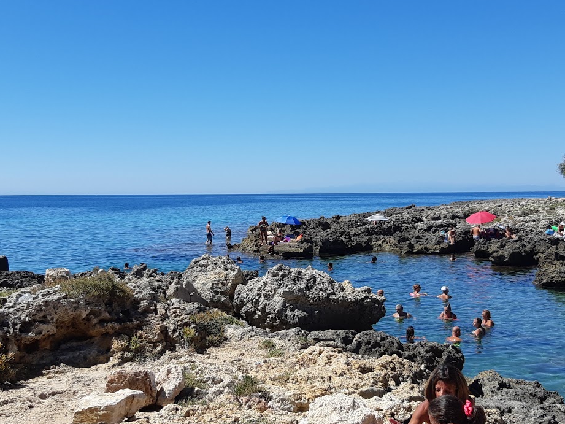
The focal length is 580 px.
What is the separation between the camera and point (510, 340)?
51.4ft

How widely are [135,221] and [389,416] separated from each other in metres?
73.8

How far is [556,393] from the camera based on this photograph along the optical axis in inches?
384

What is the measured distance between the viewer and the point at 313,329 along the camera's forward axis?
1293 centimetres

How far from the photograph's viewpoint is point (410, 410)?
7.28 metres

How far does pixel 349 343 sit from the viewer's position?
11.7m

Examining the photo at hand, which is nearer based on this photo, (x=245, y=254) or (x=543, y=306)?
(x=543, y=306)

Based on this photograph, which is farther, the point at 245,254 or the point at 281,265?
the point at 245,254

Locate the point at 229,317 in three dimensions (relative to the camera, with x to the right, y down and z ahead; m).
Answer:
(-1.15, 2.29, 12.62)

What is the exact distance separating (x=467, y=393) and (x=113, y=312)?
282 inches

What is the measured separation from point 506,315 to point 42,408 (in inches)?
606

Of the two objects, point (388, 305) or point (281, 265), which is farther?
point (388, 305)

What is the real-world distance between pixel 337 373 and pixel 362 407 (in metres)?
2.39

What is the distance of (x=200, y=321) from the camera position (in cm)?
1098

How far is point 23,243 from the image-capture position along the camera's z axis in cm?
4790

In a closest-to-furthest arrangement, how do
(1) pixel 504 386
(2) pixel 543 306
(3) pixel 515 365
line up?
(1) pixel 504 386
(3) pixel 515 365
(2) pixel 543 306

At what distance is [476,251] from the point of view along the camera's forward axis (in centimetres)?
3287

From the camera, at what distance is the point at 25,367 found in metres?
9.26

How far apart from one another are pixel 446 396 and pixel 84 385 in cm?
612

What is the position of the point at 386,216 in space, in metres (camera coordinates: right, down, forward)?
(9.42, 0.47, 52.38)

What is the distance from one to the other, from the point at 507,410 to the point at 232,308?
6903 millimetres

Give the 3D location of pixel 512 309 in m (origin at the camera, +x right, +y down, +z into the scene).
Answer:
(7.92, 3.36, 19.90)

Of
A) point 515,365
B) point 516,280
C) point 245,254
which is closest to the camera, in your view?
point 515,365
